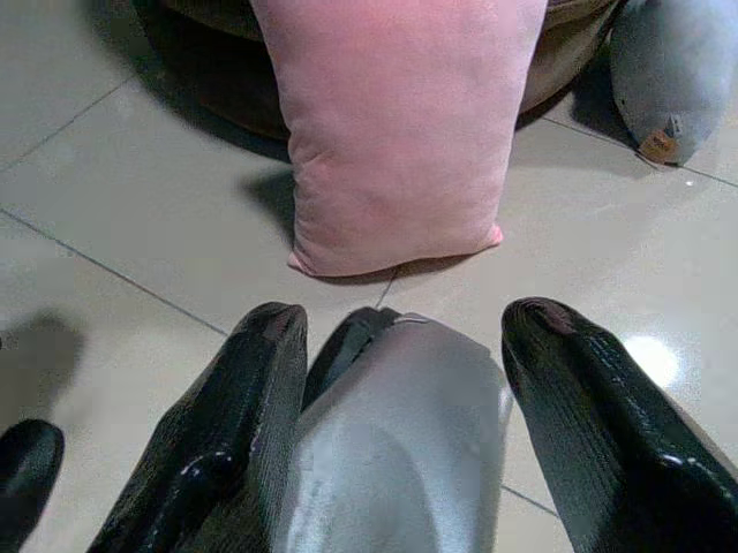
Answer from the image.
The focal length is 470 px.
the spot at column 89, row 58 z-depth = 0.842 m.
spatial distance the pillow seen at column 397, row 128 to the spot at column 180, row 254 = 0.362 m.
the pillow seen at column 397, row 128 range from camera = 0.410 m.
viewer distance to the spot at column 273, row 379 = 0.071 m.
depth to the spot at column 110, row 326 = 0.570 m.
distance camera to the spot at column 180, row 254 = 0.624 m.
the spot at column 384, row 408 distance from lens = 0.144 m.
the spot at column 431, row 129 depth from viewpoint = 0.418 m.
